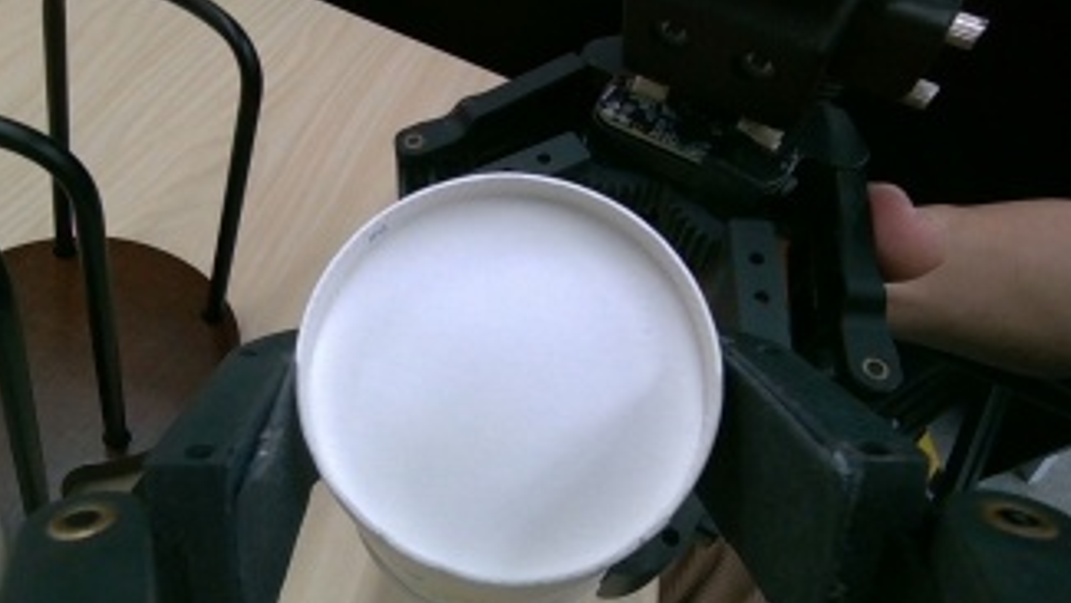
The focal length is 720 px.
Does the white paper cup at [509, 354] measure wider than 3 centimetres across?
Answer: Yes
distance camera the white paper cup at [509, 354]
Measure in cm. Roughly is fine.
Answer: The depth is 9 centimetres.
